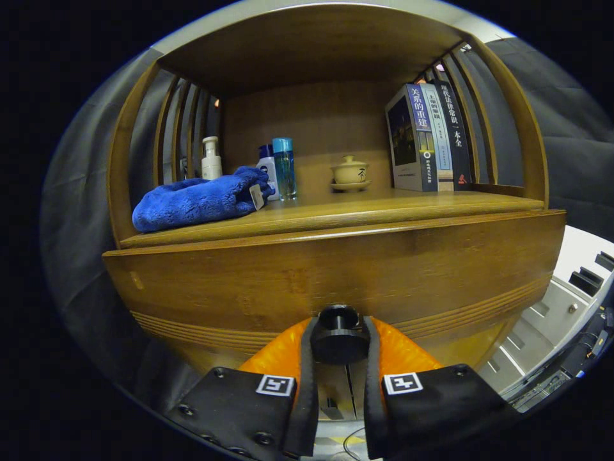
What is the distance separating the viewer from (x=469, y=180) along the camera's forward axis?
0.936 feet

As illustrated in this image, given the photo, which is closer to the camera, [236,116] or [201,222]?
[201,222]

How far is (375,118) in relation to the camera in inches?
18.07

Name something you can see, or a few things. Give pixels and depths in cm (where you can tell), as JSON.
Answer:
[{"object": "saucer", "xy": [350, 186], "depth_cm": 41.4}, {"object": "white pump bottle", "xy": [211, 160], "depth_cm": 40.9}, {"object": "round dark knob", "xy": [339, 336], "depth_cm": 10.6}, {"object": "blue plush towel", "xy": [199, 202], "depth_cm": 21.3}, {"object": "wooden countertop", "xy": [375, 212]}]

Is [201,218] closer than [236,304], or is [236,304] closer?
[236,304]

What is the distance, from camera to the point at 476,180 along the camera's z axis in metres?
0.272

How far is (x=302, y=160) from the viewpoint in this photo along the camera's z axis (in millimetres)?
509

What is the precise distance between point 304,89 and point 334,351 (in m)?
0.640

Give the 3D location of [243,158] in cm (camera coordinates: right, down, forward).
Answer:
(-17.9, -22.2, 52.2)

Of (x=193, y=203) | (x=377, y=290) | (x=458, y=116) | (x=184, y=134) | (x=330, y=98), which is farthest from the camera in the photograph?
(x=330, y=98)

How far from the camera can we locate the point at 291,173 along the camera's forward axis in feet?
1.383

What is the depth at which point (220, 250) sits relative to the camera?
14.5 centimetres

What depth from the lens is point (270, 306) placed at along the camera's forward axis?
0.151 meters

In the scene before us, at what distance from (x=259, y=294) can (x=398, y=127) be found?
0.441 m

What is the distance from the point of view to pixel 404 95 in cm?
28.7

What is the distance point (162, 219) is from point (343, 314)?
239 millimetres

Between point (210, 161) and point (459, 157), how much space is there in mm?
501

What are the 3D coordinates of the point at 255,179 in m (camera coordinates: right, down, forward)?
(-0.081, -0.089, 0.307)
